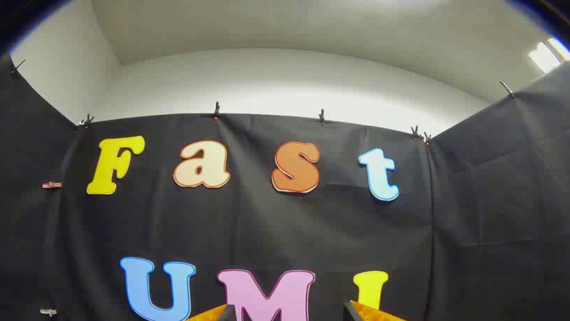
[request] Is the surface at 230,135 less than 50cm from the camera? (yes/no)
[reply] No
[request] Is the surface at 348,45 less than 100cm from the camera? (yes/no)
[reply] No
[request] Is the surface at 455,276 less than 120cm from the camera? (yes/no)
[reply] Yes
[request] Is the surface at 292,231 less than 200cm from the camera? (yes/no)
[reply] Yes
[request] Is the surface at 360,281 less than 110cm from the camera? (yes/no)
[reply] Yes
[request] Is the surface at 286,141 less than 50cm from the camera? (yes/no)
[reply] No
